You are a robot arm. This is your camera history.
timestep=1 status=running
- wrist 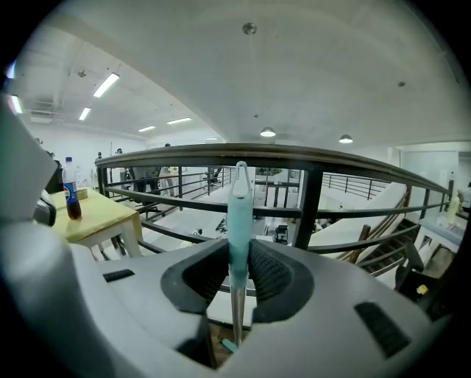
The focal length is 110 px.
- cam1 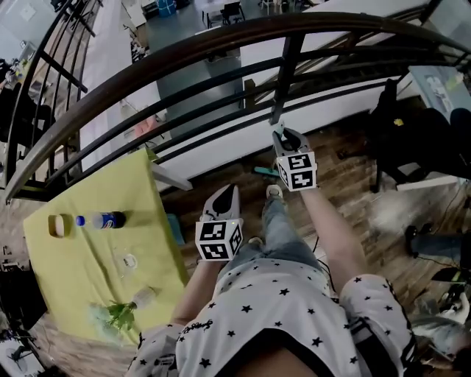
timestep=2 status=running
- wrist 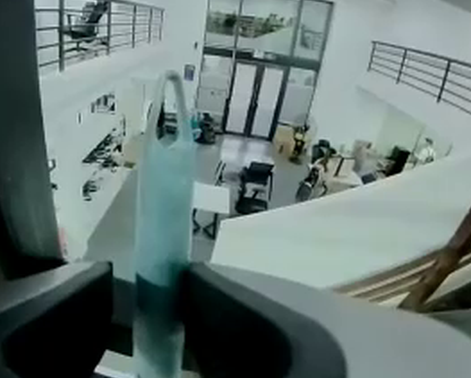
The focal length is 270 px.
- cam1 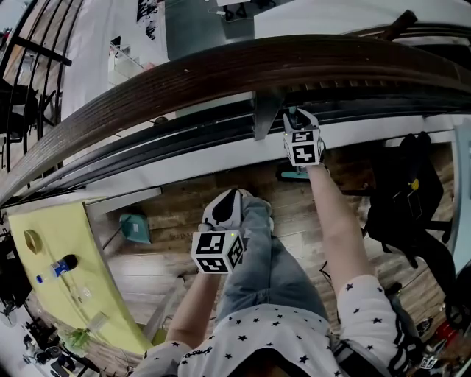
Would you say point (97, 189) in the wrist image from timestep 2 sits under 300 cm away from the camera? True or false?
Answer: False
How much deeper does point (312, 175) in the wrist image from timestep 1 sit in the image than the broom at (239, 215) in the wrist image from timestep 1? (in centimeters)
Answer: Approximately 24.9 cm.
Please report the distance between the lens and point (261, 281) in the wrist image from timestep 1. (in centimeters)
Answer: Around 8.1 cm.
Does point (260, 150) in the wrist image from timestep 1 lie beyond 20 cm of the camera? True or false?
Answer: True
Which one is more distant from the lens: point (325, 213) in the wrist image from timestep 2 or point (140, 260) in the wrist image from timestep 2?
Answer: The more distant is point (325, 213) in the wrist image from timestep 2.
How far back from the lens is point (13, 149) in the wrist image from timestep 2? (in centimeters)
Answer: That's 6.6 cm.
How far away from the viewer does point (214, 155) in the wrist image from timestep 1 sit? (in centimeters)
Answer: The camera is 37.7 cm from point (214, 155) in the wrist image from timestep 1.
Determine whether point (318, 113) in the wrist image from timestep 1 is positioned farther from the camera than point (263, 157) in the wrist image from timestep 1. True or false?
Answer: True
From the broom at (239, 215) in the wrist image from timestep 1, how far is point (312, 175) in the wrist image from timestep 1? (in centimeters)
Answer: Somewhere around 36.3 cm.
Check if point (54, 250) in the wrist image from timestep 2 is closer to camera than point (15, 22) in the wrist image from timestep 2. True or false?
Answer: False
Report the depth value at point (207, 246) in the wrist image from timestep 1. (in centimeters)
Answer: It's roughly 8.5 cm from the lens.
